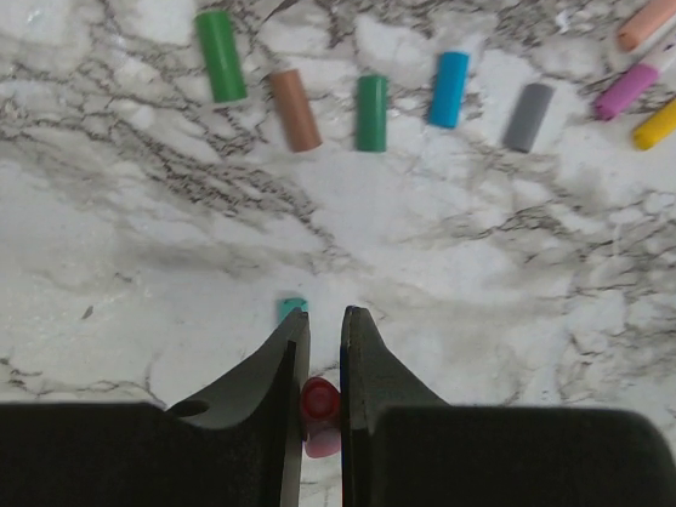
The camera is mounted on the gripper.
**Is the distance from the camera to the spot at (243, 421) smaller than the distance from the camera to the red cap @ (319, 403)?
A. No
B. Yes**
B

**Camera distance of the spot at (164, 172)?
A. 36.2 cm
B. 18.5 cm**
B

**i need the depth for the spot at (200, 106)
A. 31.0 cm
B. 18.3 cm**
B

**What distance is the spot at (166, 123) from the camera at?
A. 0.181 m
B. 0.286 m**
A

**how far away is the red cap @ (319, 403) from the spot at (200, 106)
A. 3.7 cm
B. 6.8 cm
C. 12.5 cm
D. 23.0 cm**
C

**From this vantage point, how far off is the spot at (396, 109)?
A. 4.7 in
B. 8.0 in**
B

